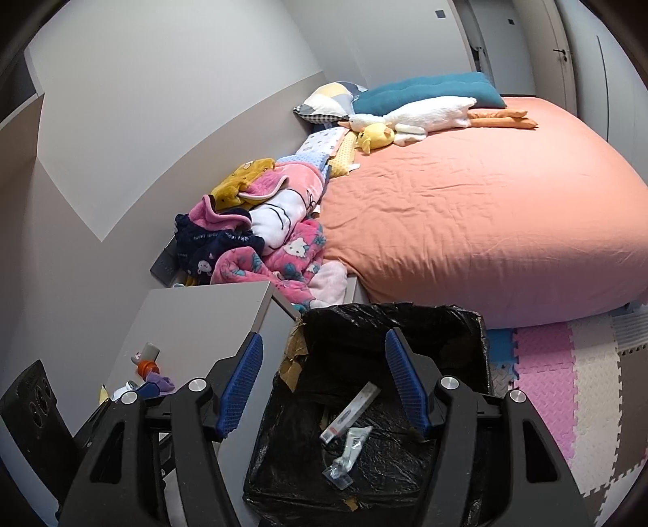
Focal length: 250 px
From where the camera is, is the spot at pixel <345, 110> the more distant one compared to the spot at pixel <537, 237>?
Yes
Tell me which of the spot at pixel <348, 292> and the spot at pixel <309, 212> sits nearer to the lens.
spot at pixel <348, 292>
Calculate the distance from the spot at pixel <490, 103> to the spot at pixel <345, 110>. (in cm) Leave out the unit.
98.5
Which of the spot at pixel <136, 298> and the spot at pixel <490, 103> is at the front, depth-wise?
spot at pixel <136, 298>
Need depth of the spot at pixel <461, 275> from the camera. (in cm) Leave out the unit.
65.0
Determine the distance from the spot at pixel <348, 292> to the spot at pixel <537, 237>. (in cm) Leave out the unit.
61.9
